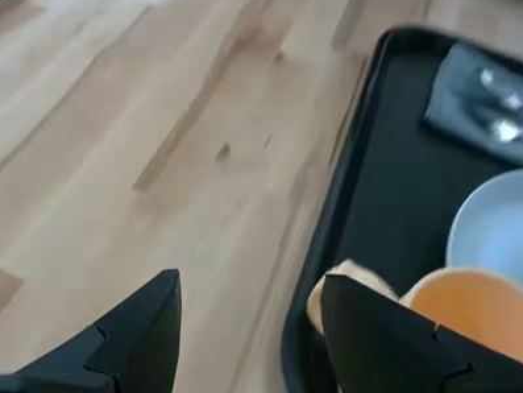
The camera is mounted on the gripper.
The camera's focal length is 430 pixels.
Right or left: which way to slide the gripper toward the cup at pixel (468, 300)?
right
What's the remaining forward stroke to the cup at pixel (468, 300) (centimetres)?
8.2 centimetres
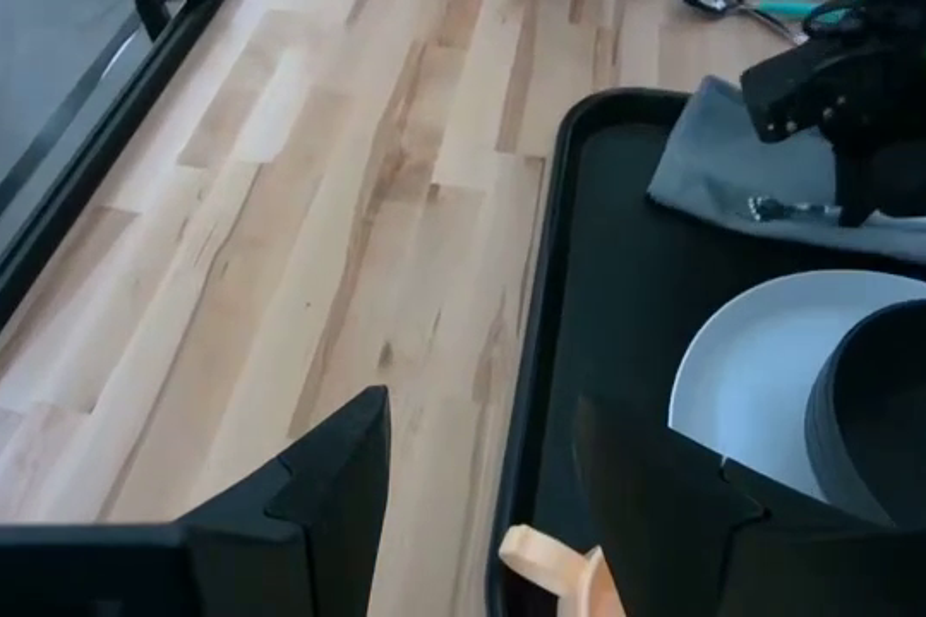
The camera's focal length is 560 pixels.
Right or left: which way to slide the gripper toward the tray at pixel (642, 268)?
right
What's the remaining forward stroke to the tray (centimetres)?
29.2 centimetres
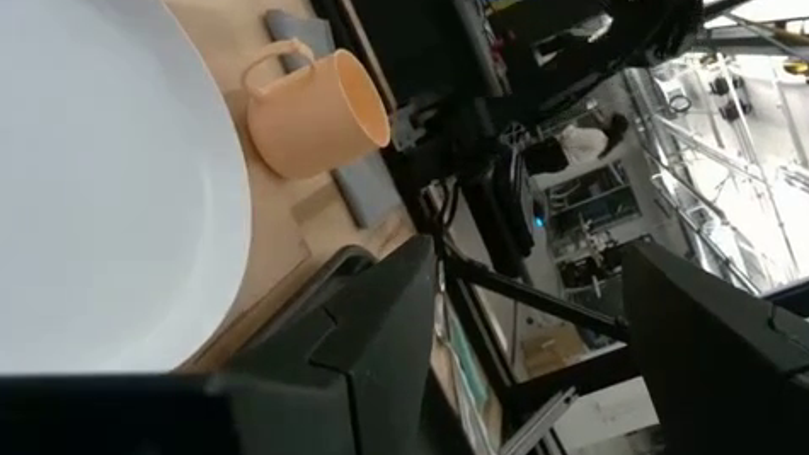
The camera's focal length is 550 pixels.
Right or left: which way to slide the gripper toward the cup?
left
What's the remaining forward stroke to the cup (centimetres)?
31.4 centimetres
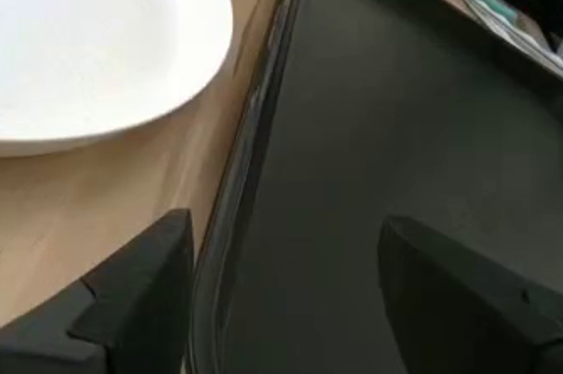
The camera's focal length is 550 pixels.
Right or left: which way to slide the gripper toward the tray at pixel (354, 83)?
right
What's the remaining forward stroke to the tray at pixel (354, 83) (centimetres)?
19.9 centimetres
